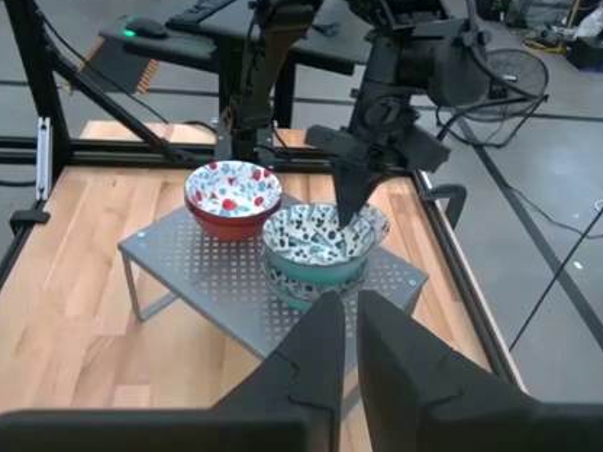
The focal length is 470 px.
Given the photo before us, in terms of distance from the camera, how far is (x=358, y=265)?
493mm

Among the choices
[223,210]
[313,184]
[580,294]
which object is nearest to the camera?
[223,210]

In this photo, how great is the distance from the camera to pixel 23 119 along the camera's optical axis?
95.97 inches

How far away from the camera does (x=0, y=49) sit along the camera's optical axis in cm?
302.5

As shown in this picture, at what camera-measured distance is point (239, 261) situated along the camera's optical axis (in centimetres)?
57.8

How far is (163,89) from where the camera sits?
292.8 cm

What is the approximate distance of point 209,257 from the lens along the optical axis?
577 mm

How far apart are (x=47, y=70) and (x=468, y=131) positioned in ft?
8.673

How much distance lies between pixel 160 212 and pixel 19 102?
2.241 m

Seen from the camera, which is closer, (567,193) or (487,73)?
(487,73)

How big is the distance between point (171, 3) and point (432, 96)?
122.7cm

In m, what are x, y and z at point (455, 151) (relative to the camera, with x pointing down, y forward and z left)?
(-0.439, 2.762, -0.911)

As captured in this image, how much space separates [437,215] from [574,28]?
4.491 metres

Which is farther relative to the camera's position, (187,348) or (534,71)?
(534,71)

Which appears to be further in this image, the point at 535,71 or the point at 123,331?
the point at 535,71

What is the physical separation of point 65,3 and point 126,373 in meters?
4.049

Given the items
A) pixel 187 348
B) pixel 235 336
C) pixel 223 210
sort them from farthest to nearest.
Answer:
pixel 187 348
pixel 223 210
pixel 235 336

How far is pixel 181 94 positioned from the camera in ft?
9.541

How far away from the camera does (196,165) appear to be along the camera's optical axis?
956 mm

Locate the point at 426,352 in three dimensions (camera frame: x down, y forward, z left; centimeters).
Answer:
(2.0, 7.4, -2.0)

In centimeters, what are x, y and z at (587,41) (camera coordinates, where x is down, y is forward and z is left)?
(-162.2, 407.0, -251.5)

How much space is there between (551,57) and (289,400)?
4961 mm

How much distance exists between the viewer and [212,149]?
0.993 m
